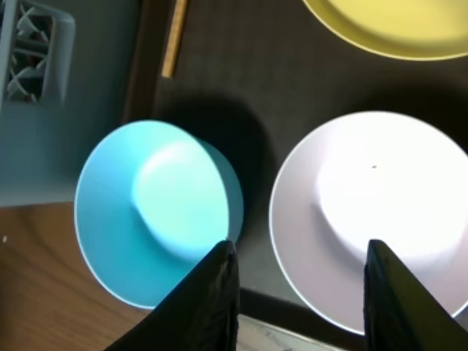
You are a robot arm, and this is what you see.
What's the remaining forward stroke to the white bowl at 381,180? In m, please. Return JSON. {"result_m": 0.160}
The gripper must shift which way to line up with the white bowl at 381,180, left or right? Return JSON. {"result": "right"}
